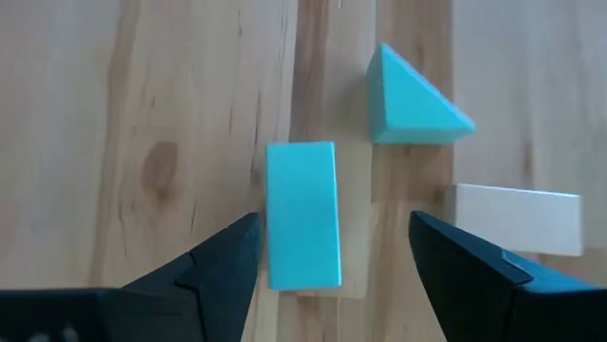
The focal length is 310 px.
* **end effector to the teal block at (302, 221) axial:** 1.6 cm
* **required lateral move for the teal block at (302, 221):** Left
